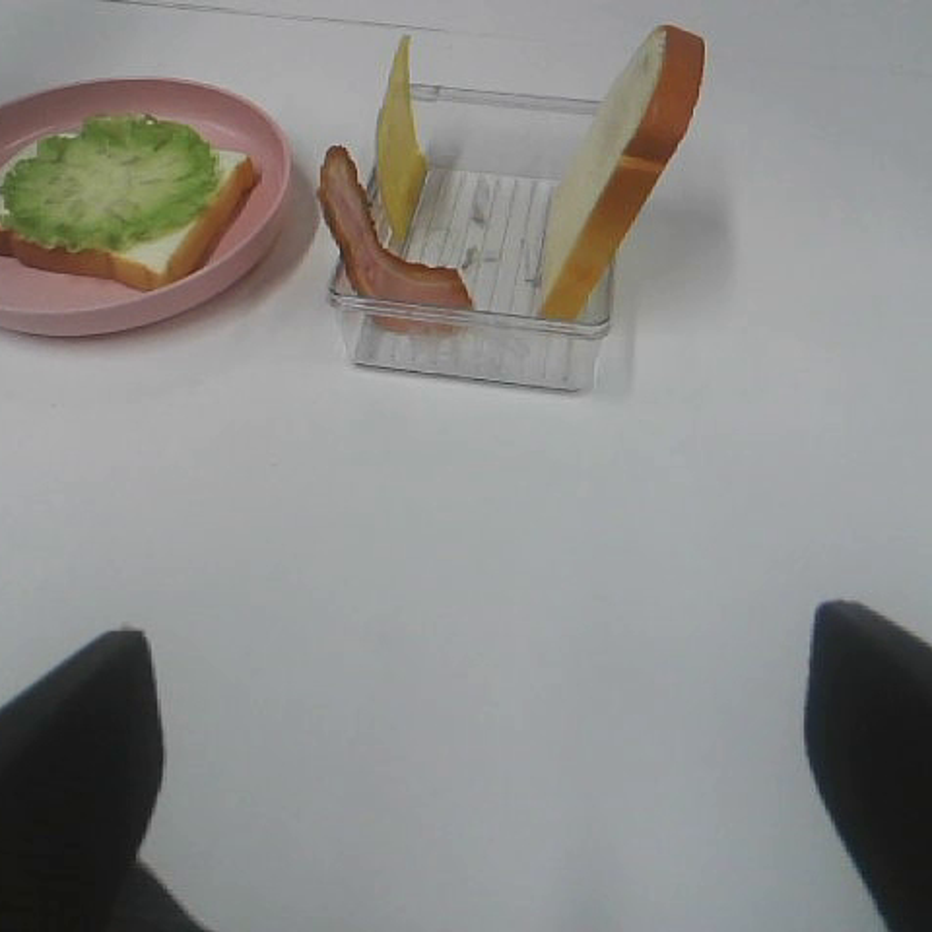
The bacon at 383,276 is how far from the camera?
46.6 centimetres
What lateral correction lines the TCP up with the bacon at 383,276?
Left: 3.3 centimetres
